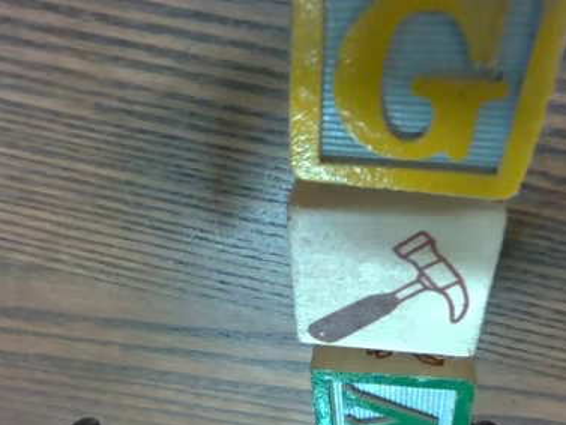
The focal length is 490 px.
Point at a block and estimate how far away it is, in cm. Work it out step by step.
Position in the image: (425, 74)
Endpoints: (292, 99), (548, 99)
Span in pixels = 548 - 292 = 256 px
True span ≈ 2.9 cm
Depth = focal length · true span / span in pixels = 490 · 2.9 / 256 = 5.6 cm
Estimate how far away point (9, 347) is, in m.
0.160
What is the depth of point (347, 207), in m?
0.067
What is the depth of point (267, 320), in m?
0.128
